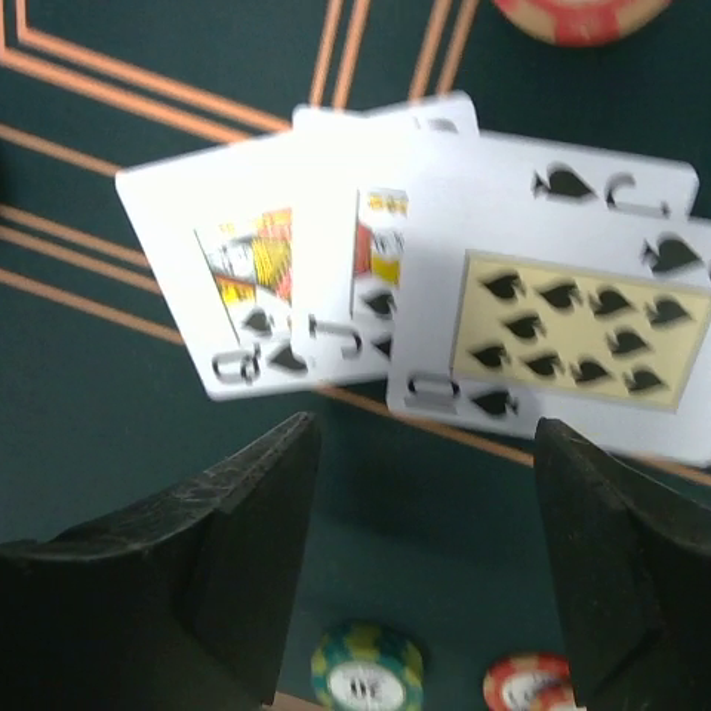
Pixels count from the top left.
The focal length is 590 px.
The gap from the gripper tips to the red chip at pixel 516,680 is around 114 mm.
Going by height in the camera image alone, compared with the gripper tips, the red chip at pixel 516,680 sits lower.
